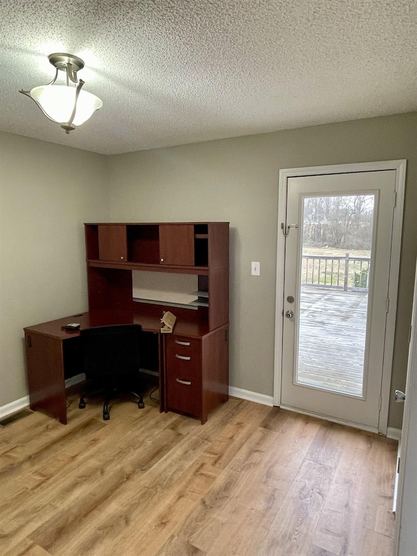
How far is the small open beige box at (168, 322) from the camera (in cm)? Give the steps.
Edges: (170, 311), (164, 333)
Real size ≈ 19.7 cm
Size in pixels = sqrt((170 - 164)^2 + (333 - 311)^2) = 23 px
Focal length ≈ 350 px
Depth = focal length * real size / size in pixels = 350 * 19.7 / 23 = 299.8 cm
